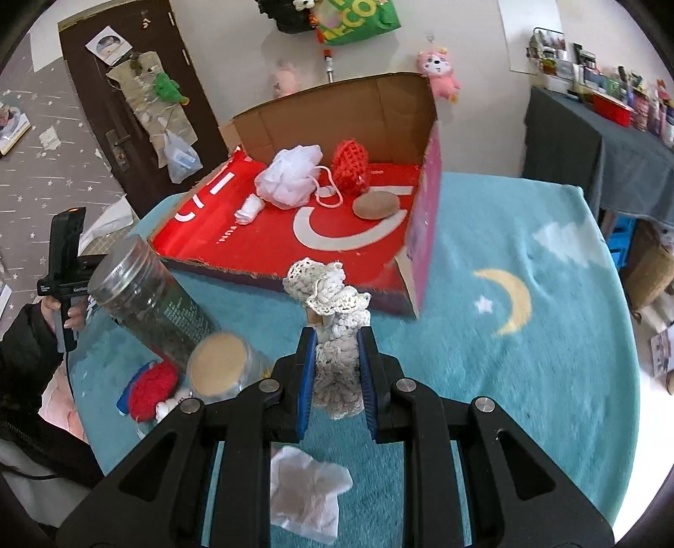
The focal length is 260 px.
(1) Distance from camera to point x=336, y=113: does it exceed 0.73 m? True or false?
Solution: false
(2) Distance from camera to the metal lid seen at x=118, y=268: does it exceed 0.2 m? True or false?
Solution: false
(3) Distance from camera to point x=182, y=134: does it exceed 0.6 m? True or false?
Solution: true
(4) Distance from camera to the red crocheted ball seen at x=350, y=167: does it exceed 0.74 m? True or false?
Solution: false
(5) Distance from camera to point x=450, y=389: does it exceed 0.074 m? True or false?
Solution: true
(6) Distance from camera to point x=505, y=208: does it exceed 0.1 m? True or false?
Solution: true
